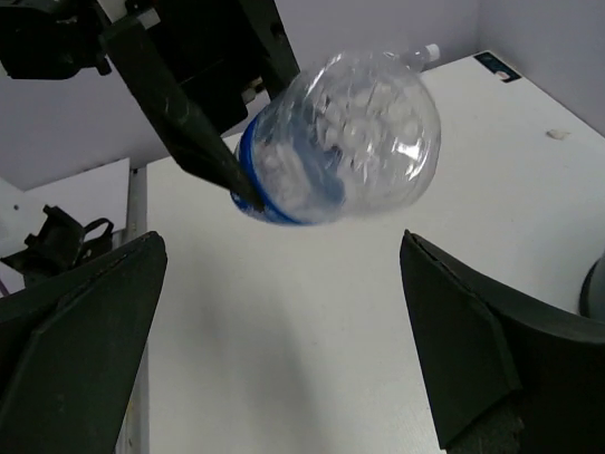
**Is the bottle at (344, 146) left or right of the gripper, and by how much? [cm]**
2cm to the right

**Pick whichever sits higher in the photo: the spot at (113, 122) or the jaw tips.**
the spot at (113, 122)

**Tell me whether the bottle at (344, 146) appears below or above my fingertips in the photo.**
above

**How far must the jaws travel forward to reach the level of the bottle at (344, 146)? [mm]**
36mm

